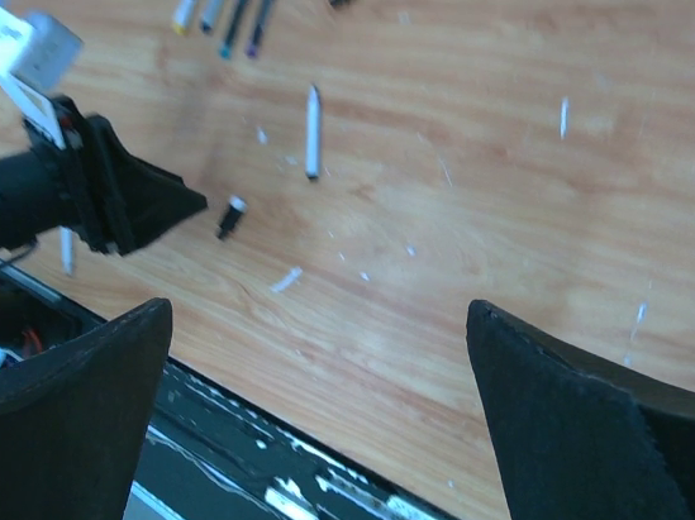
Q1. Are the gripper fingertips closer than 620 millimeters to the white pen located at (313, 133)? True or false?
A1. True.

